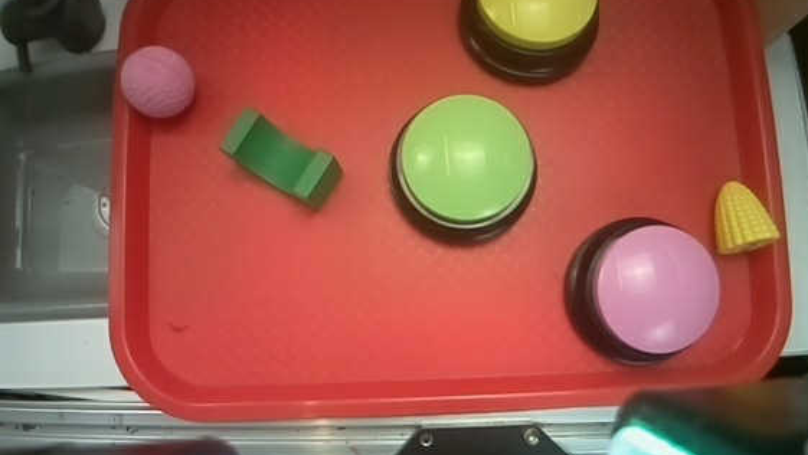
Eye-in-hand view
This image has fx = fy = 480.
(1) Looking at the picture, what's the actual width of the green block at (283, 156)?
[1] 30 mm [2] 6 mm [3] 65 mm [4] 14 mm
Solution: 1
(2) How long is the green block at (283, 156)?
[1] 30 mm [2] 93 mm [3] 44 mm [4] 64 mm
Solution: 4
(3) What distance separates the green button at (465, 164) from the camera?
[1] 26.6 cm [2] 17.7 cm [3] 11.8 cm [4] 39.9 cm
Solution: 1
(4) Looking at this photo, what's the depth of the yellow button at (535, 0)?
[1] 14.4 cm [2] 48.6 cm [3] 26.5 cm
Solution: 3
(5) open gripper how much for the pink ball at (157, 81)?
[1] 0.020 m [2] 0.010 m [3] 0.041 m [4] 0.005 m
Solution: 3
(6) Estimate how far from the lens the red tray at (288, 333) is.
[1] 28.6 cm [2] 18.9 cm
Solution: 1
